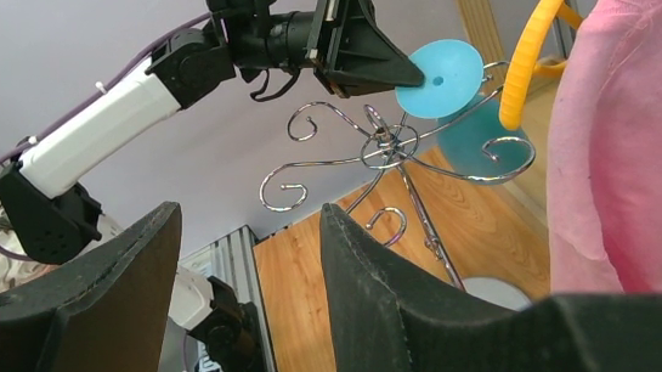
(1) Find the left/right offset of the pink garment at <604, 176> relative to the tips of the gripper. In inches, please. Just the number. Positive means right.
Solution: +8.0
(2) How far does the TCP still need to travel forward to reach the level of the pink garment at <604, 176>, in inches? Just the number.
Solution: 3.4
